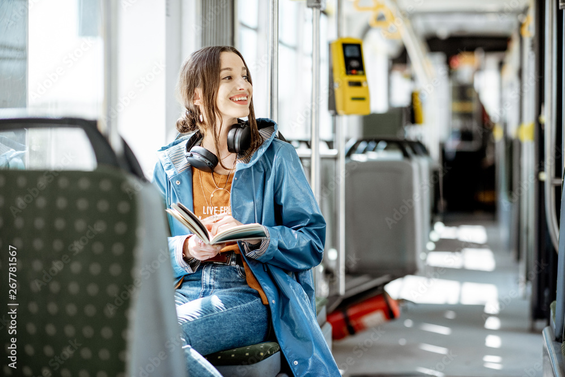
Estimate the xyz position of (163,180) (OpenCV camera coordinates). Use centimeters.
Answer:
(-39, -3, 200)

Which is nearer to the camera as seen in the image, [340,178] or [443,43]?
[340,178]

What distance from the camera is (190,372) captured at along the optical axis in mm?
1348

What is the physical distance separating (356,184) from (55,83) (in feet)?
6.52

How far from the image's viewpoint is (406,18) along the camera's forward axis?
539 cm

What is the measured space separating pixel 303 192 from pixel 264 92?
224cm

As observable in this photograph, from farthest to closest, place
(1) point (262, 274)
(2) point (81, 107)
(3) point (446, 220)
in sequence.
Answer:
1. (3) point (446, 220)
2. (2) point (81, 107)
3. (1) point (262, 274)

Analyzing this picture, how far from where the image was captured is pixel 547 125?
2623 mm

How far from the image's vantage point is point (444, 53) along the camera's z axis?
11812 millimetres

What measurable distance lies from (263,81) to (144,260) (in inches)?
126

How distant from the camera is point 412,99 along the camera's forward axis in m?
5.62

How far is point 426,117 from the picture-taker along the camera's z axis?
8.47 m

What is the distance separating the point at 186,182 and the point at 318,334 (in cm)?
62

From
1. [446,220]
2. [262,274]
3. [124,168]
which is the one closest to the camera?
[124,168]

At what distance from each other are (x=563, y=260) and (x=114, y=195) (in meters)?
1.43

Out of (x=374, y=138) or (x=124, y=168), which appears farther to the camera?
(x=374, y=138)

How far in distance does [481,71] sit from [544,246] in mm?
9141

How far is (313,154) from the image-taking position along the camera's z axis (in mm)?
2711

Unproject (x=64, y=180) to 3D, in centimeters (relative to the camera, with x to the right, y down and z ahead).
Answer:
(-38, -1, 106)

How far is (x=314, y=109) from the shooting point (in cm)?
270

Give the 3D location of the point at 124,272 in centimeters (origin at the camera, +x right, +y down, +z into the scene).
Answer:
(-26, 14, 102)

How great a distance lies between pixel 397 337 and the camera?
385 cm
